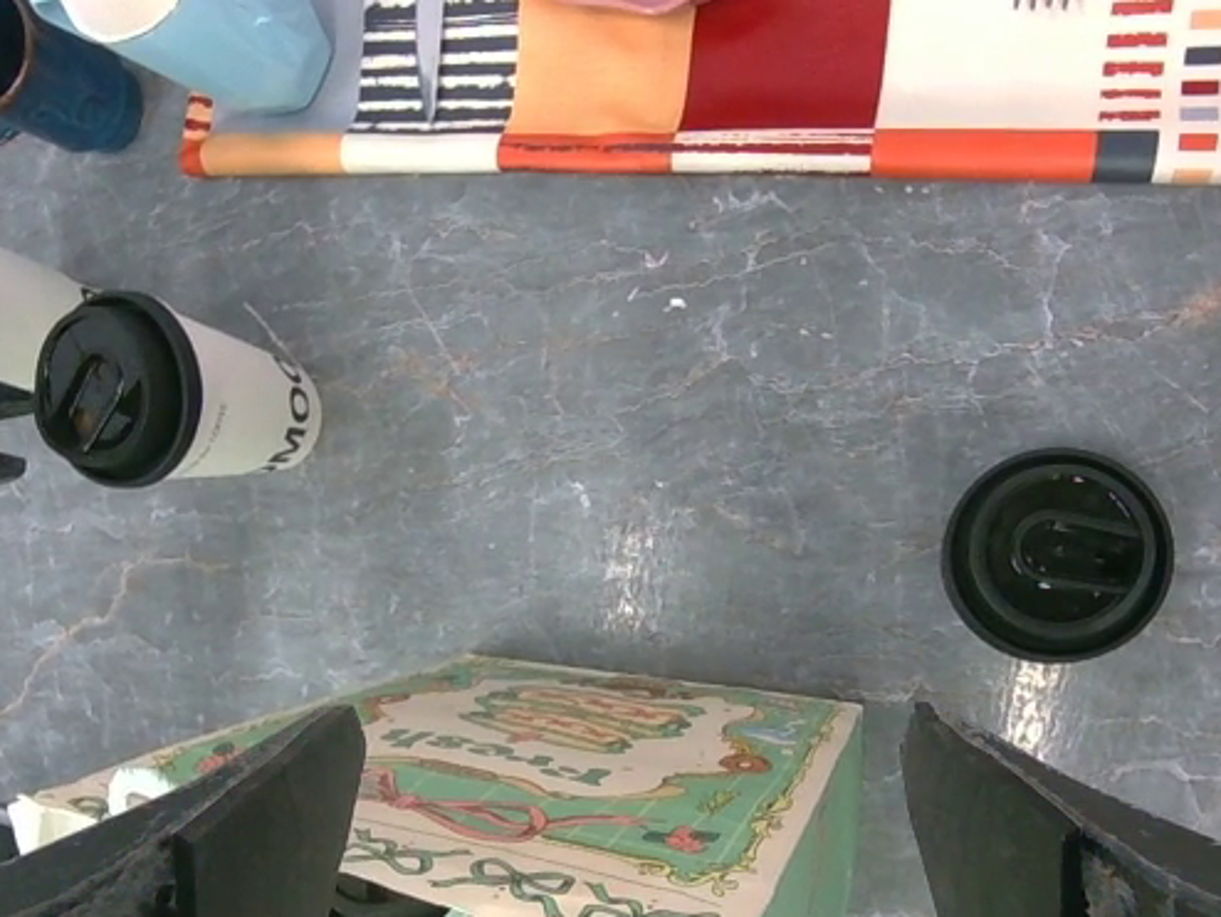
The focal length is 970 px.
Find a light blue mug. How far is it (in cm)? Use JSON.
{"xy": [248, 50], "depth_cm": 46.2}
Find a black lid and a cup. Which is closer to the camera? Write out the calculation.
Black lid: pixel (1056, 540), depth ≈ 38.8 cm
Cup: pixel (23, 75), depth ≈ 48.9 cm
Depths: 38.8 < 48.9
Answer: black lid
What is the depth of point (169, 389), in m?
0.433
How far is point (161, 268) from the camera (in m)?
0.566
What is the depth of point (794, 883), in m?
0.267
